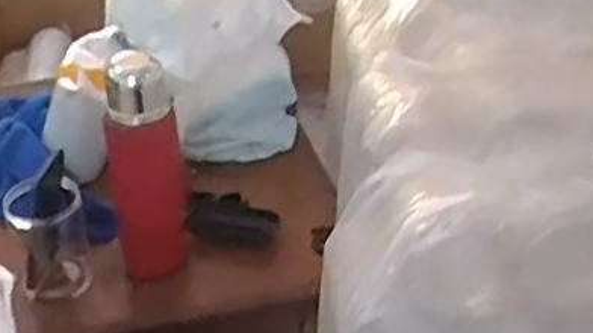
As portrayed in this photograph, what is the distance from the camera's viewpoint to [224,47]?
1090mm

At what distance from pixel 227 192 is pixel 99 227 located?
0.600ft

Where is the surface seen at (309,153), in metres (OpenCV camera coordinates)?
(0.018, -0.019, 1.245)

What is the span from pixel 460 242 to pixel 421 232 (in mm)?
29

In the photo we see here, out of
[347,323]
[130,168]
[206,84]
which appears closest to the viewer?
[347,323]

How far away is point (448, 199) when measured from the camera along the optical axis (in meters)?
0.66

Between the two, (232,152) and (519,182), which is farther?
(232,152)

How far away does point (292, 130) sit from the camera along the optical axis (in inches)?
49.07

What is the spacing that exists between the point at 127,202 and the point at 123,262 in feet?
0.29

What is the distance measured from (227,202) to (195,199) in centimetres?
4.0

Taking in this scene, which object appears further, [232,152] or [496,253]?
[232,152]

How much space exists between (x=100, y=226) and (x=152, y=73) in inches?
8.63

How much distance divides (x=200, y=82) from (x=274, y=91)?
0.381 feet

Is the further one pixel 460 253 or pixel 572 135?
pixel 572 135

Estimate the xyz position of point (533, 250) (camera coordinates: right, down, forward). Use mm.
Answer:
(175, 62, 654)

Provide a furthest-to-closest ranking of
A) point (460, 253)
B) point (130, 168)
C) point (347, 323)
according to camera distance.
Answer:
point (130, 168)
point (347, 323)
point (460, 253)

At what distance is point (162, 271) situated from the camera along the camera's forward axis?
41.07 inches

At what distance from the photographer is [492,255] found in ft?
2.16

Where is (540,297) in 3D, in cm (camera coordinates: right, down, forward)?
(18.8, 10.1, 68.2)

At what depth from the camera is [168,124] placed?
37.71 inches

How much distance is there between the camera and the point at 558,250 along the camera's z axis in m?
0.65

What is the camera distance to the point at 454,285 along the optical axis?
66.1 centimetres

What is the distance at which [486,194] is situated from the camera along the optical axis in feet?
2.17
